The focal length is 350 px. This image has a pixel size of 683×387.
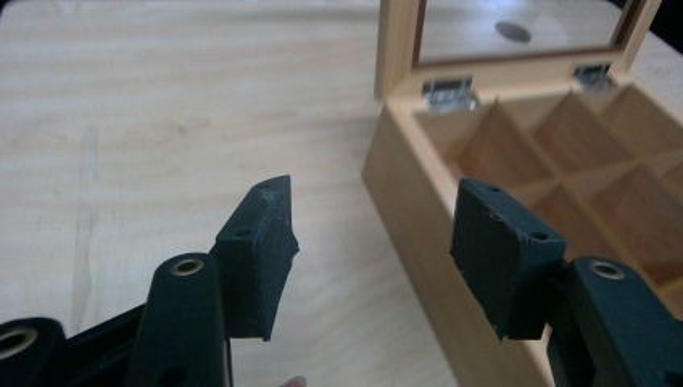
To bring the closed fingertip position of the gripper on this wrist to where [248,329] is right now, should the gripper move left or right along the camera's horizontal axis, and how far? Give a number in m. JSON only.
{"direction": "left", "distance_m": 0.031}

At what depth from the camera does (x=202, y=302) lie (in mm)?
60

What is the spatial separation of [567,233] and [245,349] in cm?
19.2

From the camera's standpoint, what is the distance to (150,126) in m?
0.27

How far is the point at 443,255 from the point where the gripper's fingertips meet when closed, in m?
0.09

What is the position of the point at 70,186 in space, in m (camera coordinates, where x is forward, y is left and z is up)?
(0.230, 0.180, 0.005)

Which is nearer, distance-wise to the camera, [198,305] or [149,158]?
[198,305]

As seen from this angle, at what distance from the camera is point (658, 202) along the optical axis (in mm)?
217

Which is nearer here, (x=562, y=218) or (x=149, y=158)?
(x=562, y=218)

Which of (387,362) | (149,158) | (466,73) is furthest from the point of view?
(149,158)

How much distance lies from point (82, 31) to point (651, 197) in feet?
1.55

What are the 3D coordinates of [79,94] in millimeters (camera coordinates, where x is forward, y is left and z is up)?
(276, 209, 79)

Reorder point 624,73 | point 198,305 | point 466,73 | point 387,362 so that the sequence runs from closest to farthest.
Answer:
1. point 198,305
2. point 387,362
3. point 466,73
4. point 624,73

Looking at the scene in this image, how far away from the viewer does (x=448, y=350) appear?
198 mm

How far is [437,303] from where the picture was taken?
201 millimetres

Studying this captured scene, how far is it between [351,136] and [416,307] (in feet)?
0.48

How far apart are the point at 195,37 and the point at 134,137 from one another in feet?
0.45

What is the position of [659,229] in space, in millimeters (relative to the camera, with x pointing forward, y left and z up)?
(219, -201, -23)

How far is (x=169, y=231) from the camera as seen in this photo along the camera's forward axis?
0.729ft

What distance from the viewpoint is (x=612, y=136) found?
0.765 ft

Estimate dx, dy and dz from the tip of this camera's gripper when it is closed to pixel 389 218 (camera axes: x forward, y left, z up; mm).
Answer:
(126, -23, -9)

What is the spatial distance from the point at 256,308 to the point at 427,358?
15.8 cm

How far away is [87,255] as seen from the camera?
20.6 centimetres

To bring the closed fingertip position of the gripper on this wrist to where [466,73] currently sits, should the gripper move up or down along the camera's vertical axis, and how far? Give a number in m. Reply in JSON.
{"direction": "up", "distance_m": 0.085}

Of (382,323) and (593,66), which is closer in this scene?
(382,323)

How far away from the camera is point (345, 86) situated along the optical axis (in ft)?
1.09

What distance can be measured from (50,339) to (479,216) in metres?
0.09
